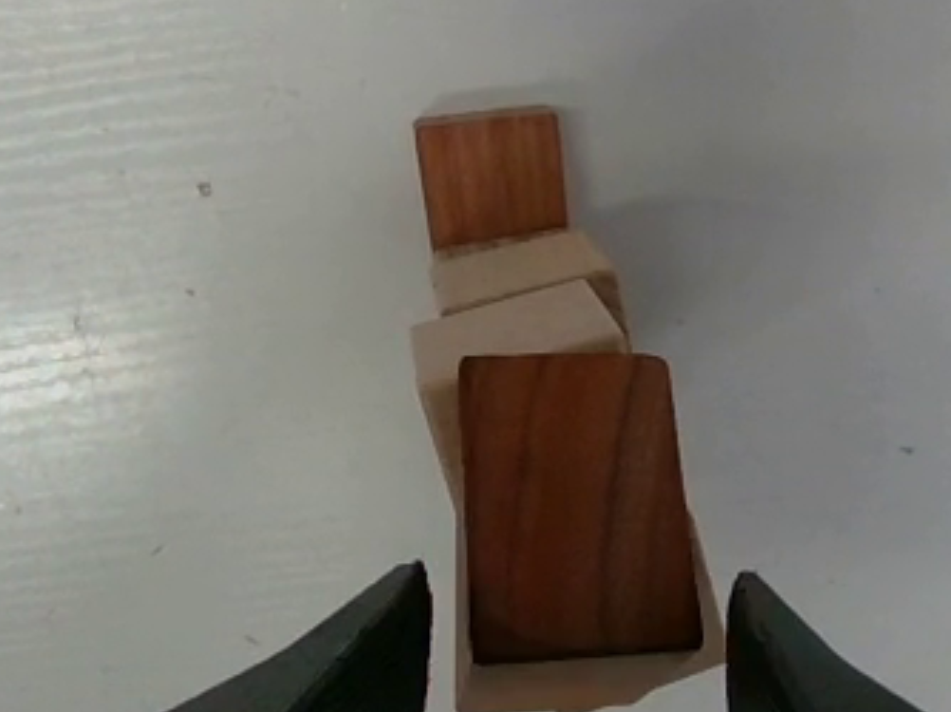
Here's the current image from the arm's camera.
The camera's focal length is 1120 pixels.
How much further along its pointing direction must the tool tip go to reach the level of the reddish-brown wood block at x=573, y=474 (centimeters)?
1.0 centimeters

